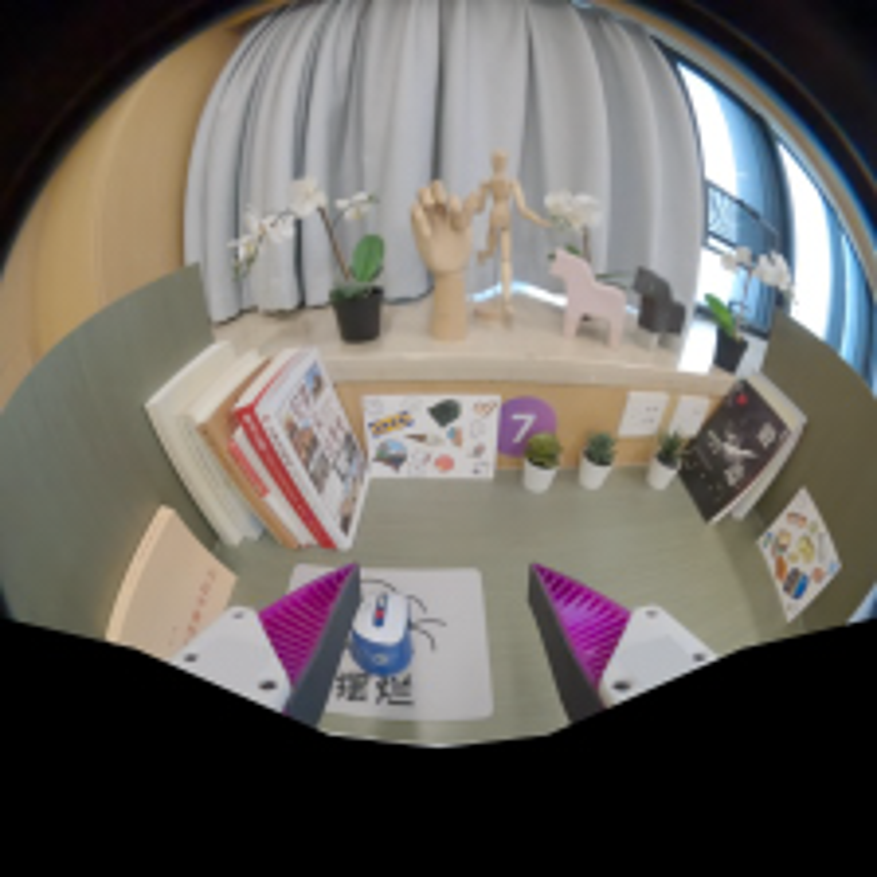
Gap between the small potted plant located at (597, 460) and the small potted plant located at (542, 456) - 4.1 centimeters
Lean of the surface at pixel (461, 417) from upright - 9 degrees
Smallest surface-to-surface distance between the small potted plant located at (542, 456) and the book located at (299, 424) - 25.2 centimeters
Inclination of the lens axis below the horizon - 37 degrees
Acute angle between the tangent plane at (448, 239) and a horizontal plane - 83 degrees
